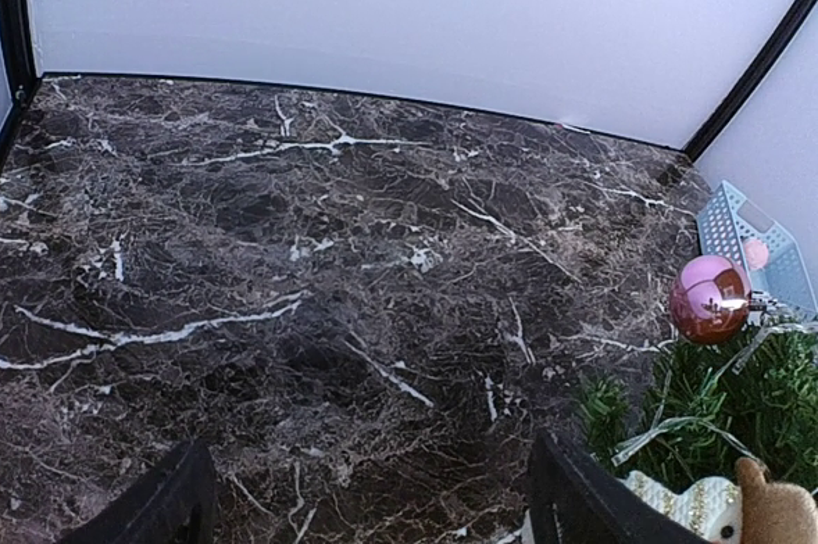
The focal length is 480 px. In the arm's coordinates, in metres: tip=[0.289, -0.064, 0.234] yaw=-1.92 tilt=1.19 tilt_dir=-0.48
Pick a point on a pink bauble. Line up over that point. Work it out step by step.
Pink bauble: at (711, 290)
Where the gripper would land: (262, 532)
Error right in the image ~ 0.182 m
Error up in the image ~ 0.077 m
Image right, in the arm's axes = (cos(yaw), sin(yaw)) = (cos(-1.92), sin(-1.92)) = (-0.342, -0.940)
Image up, in the arm's axes = (-sin(yaw), cos(yaw)) = (0.940, -0.342)
Move = error right * image right + error up * image up = 0.182 * (-0.342, -0.940) + 0.077 * (0.940, -0.342) = (0.010, -0.197) m
Target = tip + move = (0.289, -0.064) + (0.010, -0.197) = (0.299, -0.261) m
Length of the move = sqrt(0.010**2 + (-0.197)**2) = 0.197 m
Lined up before the move (within 0.02 m)? 0.197 >= 0.02, so no
